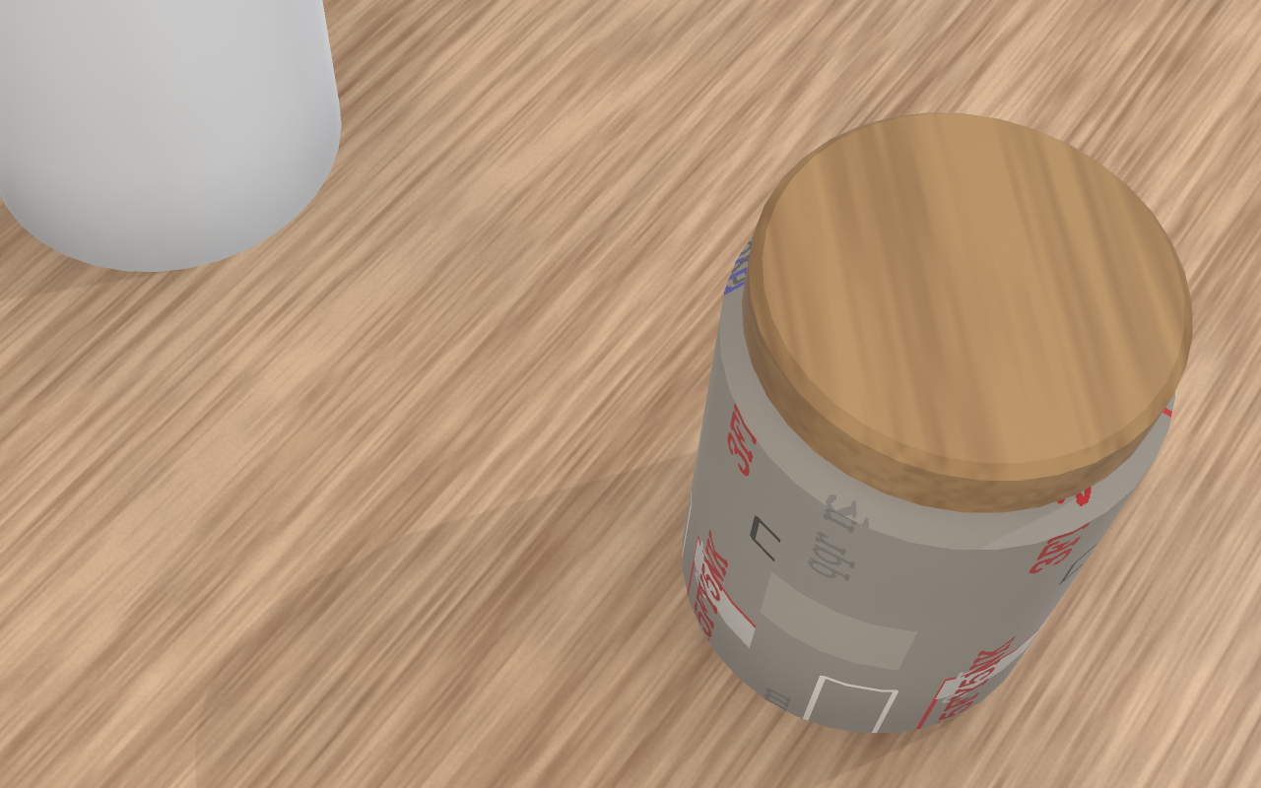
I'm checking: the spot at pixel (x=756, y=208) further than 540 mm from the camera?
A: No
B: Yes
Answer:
A
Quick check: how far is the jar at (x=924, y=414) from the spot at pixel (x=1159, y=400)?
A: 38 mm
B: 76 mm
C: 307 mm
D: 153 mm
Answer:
A
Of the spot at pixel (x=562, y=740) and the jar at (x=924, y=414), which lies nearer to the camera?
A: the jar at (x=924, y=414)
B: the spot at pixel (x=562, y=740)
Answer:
A
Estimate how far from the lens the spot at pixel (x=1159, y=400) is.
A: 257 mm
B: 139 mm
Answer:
A
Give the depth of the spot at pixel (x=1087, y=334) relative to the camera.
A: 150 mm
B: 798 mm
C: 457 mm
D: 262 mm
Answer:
D
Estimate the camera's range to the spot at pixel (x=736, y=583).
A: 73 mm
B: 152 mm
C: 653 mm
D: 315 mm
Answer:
D
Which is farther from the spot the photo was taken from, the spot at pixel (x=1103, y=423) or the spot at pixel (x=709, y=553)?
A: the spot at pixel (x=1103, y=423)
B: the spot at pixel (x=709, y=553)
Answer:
B
